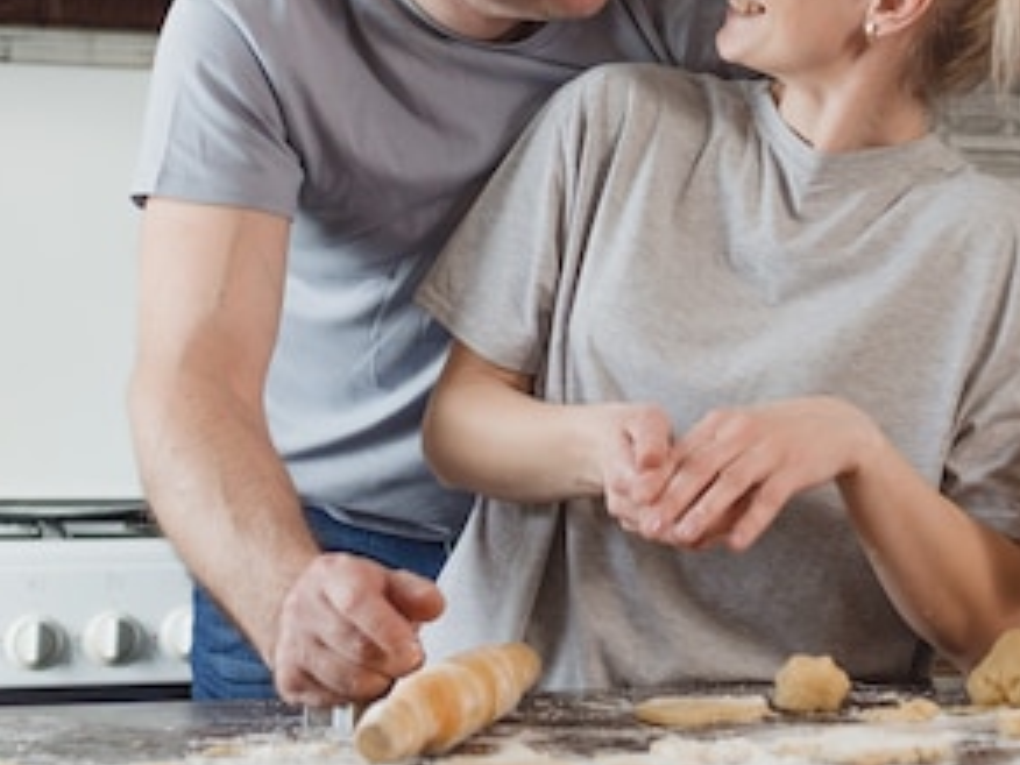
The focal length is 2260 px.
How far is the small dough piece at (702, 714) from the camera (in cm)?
135.3
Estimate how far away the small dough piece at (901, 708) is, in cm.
137.4
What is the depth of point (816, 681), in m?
1.381
